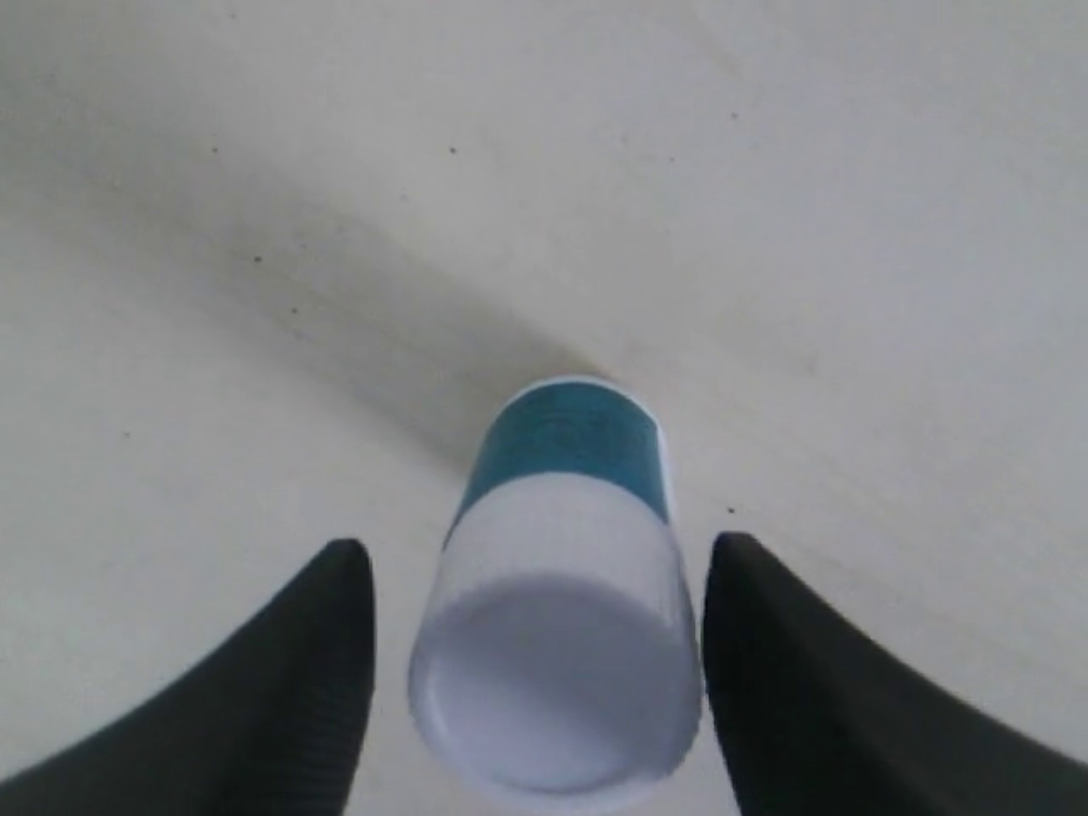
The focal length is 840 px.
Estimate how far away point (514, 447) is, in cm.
13.7
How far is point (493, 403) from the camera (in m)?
0.170
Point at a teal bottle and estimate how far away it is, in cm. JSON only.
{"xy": [566, 510], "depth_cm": 11.0}
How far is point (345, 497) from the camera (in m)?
0.180
